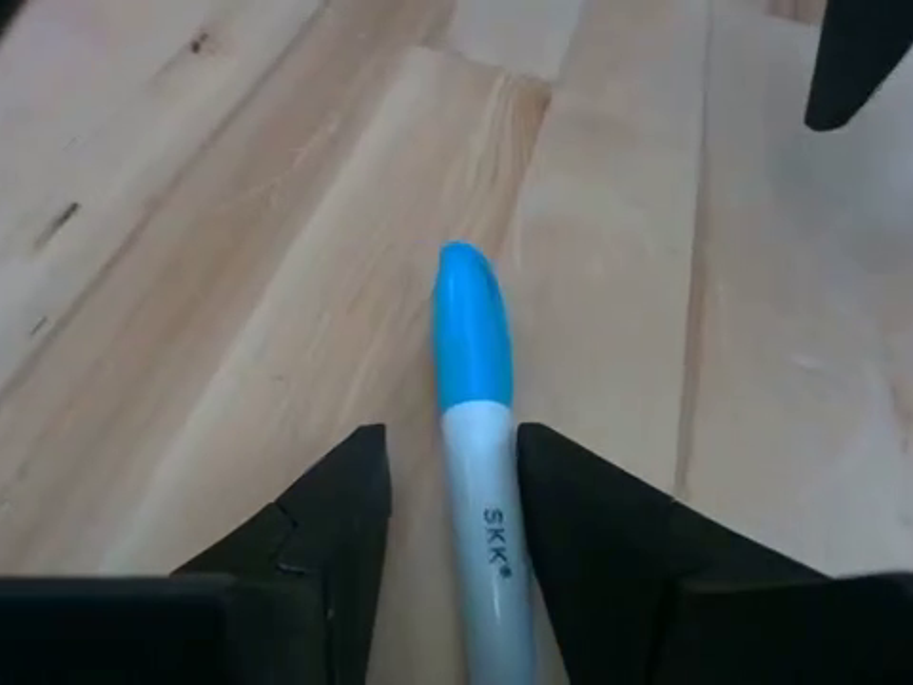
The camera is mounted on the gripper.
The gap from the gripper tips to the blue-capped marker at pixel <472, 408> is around 0.5 in.
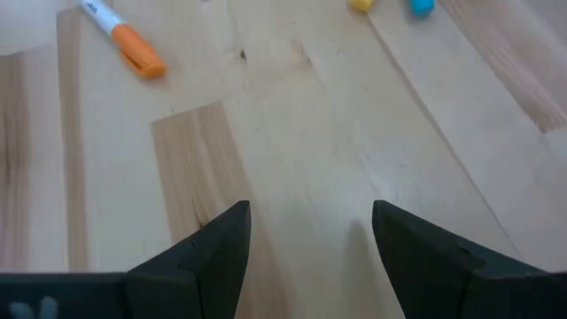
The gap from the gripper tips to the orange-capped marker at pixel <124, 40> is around 5.3 in.
